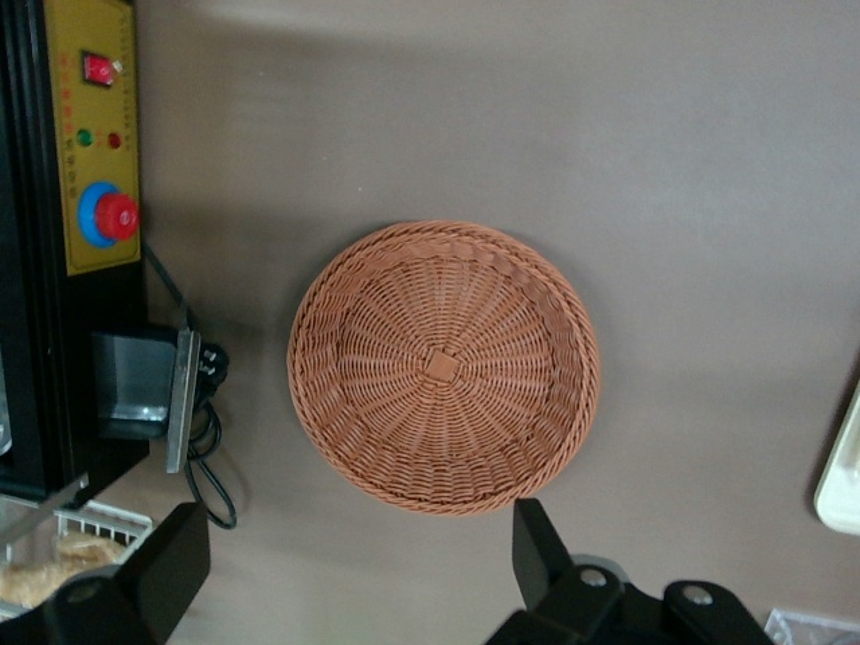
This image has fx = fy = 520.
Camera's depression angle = 74°
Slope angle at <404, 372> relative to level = 2°
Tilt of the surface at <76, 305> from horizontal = 90°
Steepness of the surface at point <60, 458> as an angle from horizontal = 48°
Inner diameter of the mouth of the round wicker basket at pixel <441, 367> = 27.4 centimetres
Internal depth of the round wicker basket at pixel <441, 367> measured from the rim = 4.5 centimetres
